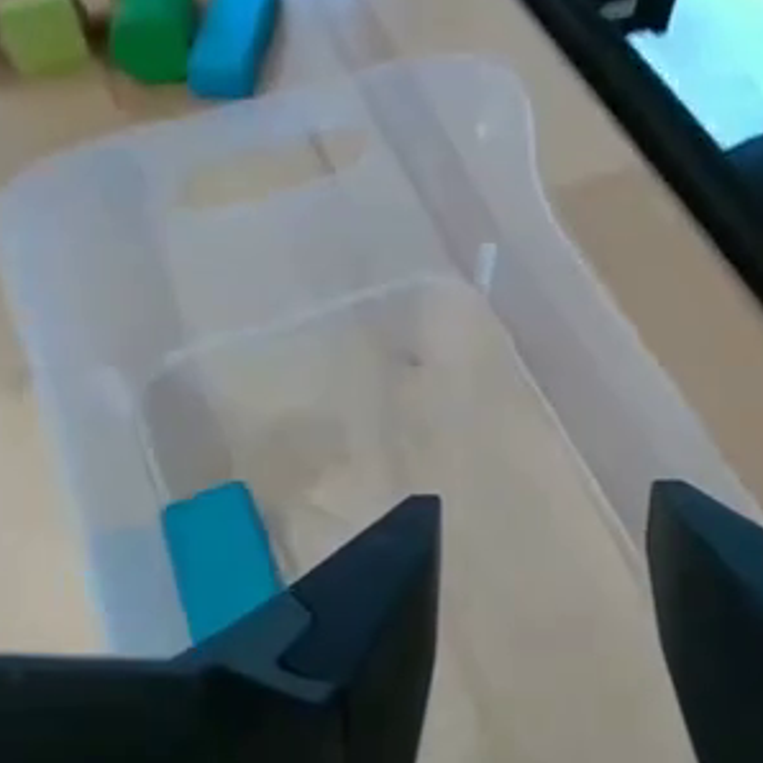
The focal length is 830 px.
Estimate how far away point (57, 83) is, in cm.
33.8
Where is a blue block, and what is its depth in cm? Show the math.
Location: (241, 14)
Opposite edges: (203, 20), (267, 40)
Span in pixels = √((267 − 203)² + (40 − 20)²) = 67 px
Real span ≈ 2.7 cm
Depth = focal length × real span / span in pixels = 830 × 2.7 / 67 = 33.4 cm
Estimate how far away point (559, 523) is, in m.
0.245
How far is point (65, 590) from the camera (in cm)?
22.8
